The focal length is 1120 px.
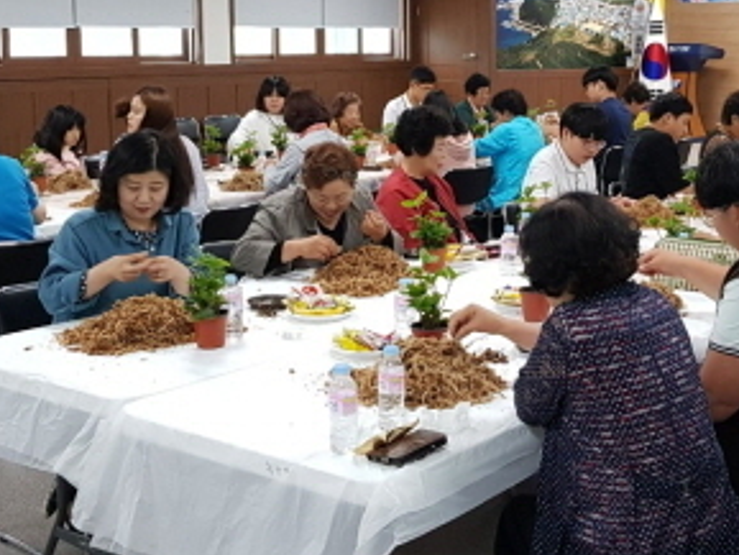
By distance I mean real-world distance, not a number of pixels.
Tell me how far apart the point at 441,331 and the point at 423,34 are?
10427 mm

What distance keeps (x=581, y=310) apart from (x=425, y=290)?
0.71 meters

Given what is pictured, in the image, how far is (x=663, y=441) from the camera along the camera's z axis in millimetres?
2147

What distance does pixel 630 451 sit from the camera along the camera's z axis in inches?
84.7

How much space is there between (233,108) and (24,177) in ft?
21.5

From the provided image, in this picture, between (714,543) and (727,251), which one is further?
(727,251)

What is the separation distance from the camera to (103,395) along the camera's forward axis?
2.62 meters

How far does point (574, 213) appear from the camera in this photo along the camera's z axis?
220 centimetres

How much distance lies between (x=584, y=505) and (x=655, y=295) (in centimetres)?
44

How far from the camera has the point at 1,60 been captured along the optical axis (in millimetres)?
9390

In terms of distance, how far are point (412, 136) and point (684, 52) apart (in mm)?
9951

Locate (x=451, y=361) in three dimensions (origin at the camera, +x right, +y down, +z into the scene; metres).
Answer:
(0.19, 0.20, 2.66)

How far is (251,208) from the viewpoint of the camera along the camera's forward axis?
4.75 metres

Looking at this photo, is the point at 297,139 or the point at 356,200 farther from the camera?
the point at 297,139

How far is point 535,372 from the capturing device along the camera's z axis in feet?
7.32

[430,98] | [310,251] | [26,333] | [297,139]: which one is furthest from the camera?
[430,98]

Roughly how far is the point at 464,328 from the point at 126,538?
0.91 metres

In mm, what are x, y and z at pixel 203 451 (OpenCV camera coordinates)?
(-339, 353, 2359)

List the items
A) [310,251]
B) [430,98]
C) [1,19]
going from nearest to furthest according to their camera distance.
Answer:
1. [310,251]
2. [430,98]
3. [1,19]

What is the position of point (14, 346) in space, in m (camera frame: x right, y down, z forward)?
(-0.93, 0.18, 3.03)

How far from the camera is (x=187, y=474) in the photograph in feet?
7.88

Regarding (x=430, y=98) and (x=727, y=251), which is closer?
(x=727, y=251)

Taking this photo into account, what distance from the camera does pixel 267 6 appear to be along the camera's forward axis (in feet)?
36.7
